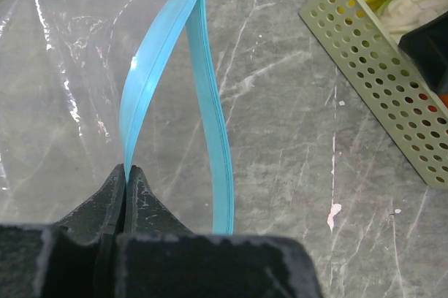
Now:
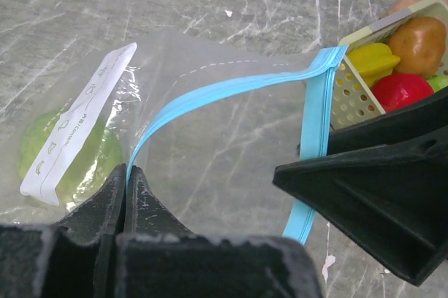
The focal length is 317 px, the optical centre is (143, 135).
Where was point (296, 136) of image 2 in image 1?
[293, 79]
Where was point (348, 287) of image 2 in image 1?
[356, 233]
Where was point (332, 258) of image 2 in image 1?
[338, 207]
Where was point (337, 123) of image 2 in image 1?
[339, 57]
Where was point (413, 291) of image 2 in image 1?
[425, 228]
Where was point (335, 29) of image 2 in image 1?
out of view
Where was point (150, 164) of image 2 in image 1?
hidden
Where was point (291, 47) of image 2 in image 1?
out of view
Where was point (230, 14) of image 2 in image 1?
out of view
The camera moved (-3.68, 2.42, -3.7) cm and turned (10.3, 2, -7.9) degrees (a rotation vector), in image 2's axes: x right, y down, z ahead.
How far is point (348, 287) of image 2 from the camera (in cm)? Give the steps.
Same point in image 1: (356, 233)
Lens distortion: small
Without the rotation = (356, 233) rotated by (-10.3, -2, 7.9) degrees = (337, 327)
Shift in y = 327 - 287 = 40 px
Pixels from centre = 327 - 135 = 192 px
Depth = (focal length · move down - pixels from centre · move ahead) / shift = (317 · 2.42 - 192 · (-3.7)) / 40 = (767.14 - (-710.4)) / 40 = 1477.54 / 40 = 36.9 cm
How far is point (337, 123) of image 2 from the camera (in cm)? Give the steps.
Same point in image 1: (339, 57)
Lens distortion: small
Without the rotation = (339, 57) rotated by (-10.3, -2, 7.9) degrees = (325, 142)
Shift in y = 142 - 123 = 19 px
Pixels from centre = 142 - 135 = 7 px
Depth = (focal length · move down - pixels from centre · move ahead) / shift = (317 · 2.42 - 7 · (-3.7)) / 19 = (767.14 - (-25.9)) / 19 = 793.04 / 19 = 41.7 cm
